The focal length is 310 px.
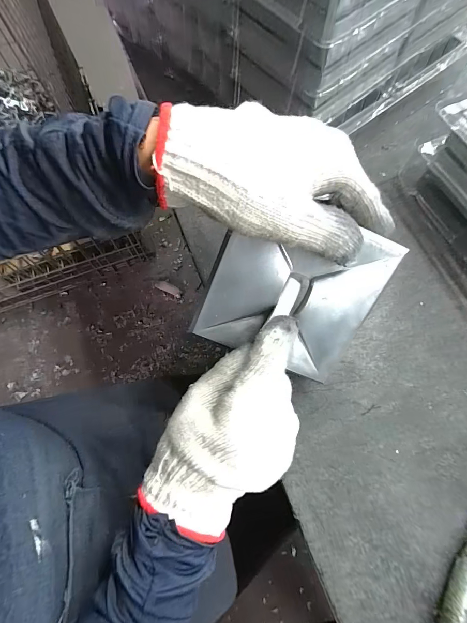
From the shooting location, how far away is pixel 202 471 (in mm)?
199

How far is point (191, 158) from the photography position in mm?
178

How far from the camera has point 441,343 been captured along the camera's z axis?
1.016ft

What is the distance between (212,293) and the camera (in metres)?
0.248

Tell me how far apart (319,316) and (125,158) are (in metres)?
0.171

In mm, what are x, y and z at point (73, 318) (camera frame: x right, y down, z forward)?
(-569, 27, 1106)

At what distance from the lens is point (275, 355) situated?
21.3 centimetres

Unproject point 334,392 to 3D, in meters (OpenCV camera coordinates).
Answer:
(0.097, 0.078, 0.295)

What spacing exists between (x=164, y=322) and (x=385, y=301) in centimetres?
86.7

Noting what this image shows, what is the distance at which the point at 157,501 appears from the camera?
0.702ft

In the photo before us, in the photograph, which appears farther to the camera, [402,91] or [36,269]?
[36,269]

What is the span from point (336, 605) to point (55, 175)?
1.232 ft

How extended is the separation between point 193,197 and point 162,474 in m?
0.190

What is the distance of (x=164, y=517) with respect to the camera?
0.683 feet

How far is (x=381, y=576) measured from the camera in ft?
0.791

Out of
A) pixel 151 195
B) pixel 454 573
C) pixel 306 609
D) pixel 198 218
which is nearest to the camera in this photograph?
pixel 151 195

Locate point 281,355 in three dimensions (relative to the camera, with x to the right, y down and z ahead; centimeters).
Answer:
(3.3, 3.1, 21.7)

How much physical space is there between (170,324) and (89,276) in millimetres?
310

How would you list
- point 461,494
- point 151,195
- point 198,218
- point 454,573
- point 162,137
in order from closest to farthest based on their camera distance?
point 162,137, point 151,195, point 454,573, point 461,494, point 198,218

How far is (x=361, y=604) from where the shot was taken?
0.235 m

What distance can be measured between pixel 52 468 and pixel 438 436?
351 mm

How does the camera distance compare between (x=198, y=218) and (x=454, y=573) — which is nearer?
(x=454, y=573)

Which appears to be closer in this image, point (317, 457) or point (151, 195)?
point (151, 195)
